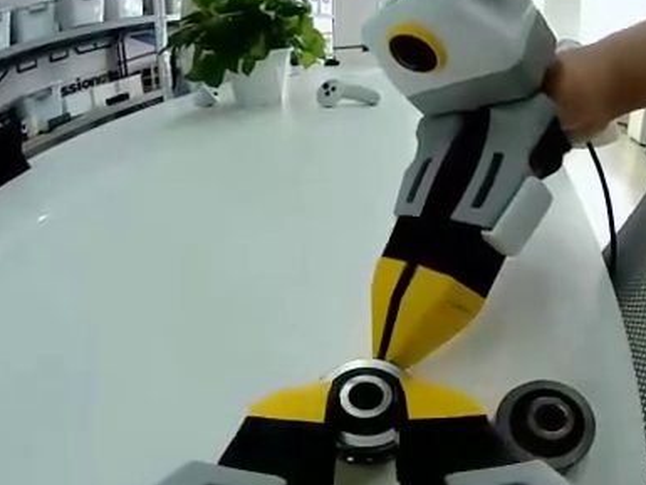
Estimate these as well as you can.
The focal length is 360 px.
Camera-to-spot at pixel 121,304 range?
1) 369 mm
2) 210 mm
2
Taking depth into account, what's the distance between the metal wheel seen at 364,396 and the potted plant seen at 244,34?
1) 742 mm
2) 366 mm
1
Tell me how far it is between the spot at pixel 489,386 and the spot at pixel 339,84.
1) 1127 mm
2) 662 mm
2
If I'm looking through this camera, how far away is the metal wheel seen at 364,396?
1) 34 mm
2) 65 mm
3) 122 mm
3
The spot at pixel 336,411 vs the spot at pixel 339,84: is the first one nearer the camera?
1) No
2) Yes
2
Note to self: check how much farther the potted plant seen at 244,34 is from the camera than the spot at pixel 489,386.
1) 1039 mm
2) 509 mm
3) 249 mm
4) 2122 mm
2
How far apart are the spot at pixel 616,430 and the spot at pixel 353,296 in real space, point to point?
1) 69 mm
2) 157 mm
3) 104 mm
2
